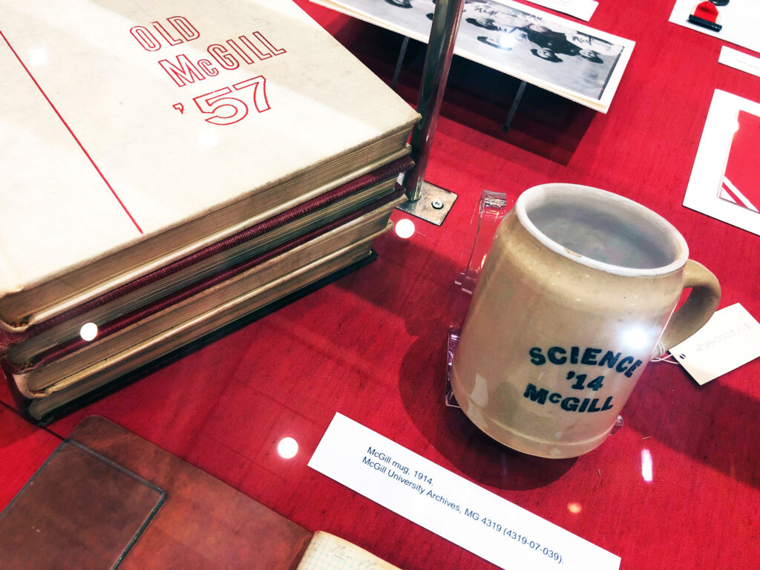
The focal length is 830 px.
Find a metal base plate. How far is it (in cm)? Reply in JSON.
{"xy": [431, 203], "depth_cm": 56.8}
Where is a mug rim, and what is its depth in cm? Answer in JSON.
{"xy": [607, 196], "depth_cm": 39.4}
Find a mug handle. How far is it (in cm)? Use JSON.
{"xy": [692, 305], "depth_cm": 40.5}
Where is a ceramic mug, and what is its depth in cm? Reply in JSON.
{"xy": [572, 316], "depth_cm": 35.6}
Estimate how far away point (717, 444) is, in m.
0.473
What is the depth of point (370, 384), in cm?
46.8
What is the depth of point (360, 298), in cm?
50.6
